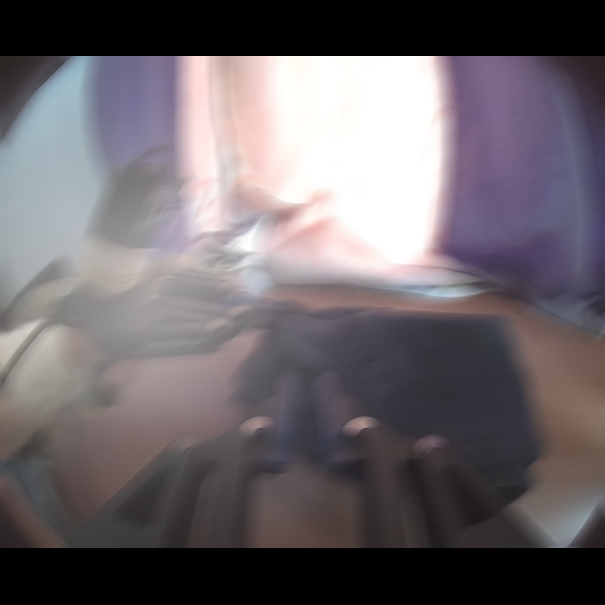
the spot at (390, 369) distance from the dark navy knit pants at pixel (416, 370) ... 23 mm
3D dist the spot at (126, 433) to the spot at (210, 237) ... 467 mm
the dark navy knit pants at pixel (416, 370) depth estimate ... 144 mm
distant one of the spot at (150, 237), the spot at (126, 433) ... The spot at (126, 433)
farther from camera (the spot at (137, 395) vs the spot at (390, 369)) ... The spot at (137, 395)
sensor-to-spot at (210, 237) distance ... 517 mm
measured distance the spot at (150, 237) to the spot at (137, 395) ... 252 mm
